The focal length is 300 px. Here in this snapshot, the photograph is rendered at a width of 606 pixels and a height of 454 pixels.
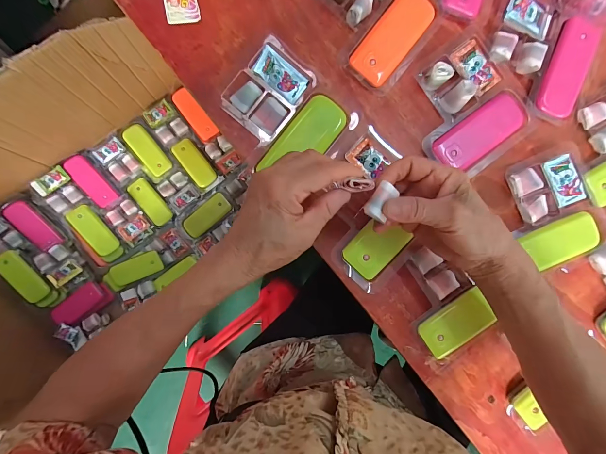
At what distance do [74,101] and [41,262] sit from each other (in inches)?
12.00

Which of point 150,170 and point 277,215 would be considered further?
point 150,170

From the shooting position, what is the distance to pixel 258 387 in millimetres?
366

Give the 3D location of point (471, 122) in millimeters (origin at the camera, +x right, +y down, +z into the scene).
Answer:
(184, -113, 323)

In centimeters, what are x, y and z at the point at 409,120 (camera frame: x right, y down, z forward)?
(11.7, -11.8, 32.8)

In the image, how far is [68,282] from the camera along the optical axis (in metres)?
0.581

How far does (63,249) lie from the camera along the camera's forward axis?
0.575m

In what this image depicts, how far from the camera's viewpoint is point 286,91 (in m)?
0.295

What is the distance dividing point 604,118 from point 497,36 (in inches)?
6.12

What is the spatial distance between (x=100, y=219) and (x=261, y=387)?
46.9cm

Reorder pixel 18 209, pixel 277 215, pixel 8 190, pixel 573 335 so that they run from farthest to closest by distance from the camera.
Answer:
pixel 8 190
pixel 18 209
pixel 573 335
pixel 277 215

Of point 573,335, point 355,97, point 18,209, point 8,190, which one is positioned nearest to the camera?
point 573,335

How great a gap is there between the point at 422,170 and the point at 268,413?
0.752 ft

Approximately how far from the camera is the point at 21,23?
1.002 meters

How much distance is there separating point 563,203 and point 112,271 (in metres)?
0.732

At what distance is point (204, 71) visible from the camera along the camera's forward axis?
30.0 cm

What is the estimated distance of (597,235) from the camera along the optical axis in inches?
12.84

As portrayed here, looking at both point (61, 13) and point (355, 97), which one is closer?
point (355, 97)

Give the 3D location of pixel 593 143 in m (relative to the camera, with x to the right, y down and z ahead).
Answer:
(0.333, -0.096, 0.340)

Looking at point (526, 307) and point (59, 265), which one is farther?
point (59, 265)

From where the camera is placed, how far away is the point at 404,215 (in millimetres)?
230

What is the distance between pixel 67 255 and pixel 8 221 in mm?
111

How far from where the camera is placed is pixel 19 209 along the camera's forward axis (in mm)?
548
